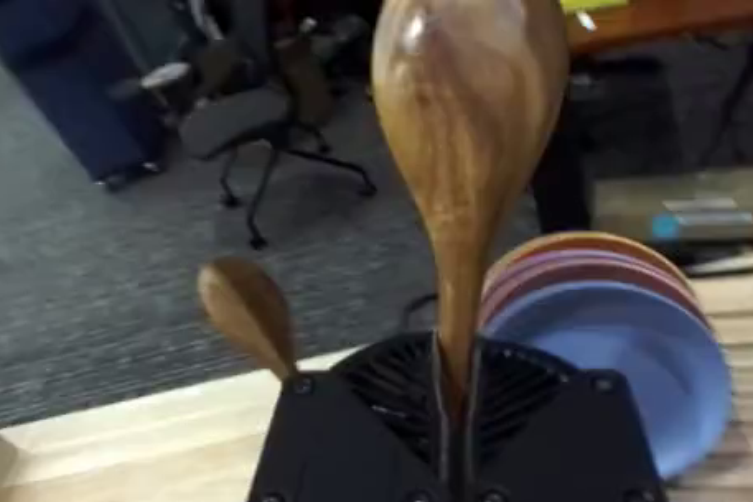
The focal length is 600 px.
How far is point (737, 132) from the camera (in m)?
2.23
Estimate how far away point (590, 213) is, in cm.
198.1
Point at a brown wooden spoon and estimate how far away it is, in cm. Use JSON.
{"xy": [241, 297], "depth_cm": 40.7}
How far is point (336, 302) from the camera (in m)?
2.10
